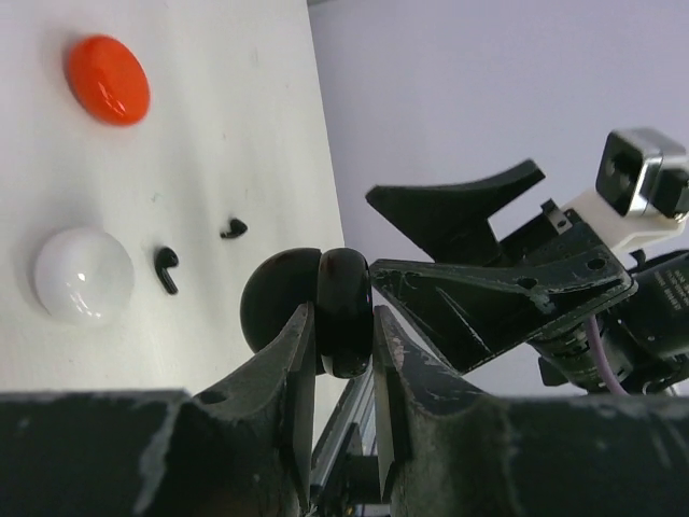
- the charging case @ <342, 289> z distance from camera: 13.8 cm.
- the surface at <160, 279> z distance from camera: 27.3 cm.
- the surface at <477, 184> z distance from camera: 29.7 cm.
